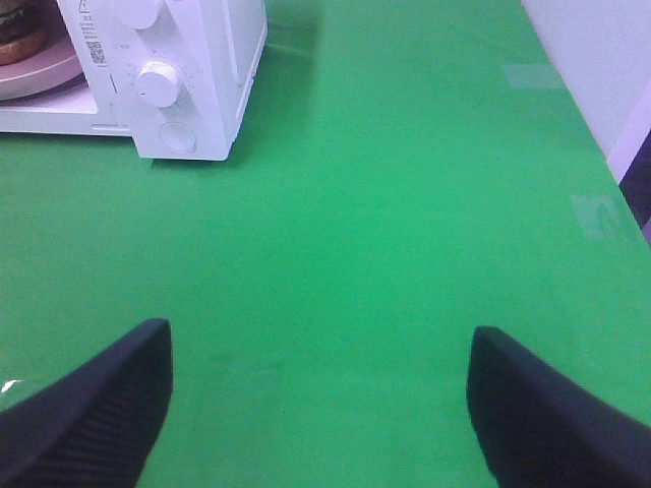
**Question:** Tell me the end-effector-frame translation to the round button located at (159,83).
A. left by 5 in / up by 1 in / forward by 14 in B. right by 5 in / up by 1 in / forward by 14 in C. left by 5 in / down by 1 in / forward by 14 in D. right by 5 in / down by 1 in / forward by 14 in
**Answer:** A

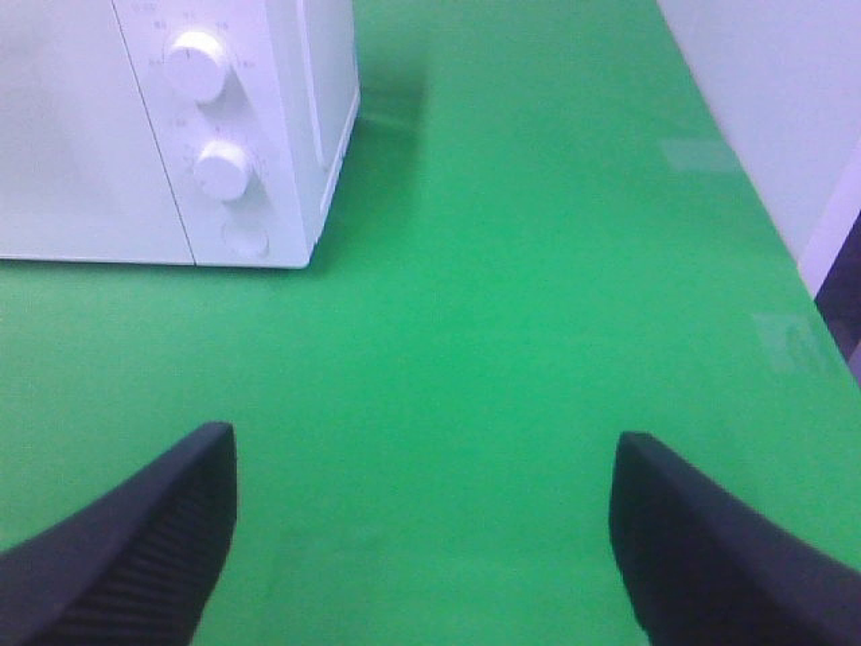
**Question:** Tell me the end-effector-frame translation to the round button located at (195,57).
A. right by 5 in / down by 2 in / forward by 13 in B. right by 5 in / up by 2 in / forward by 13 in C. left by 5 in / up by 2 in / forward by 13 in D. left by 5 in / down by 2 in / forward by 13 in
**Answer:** C

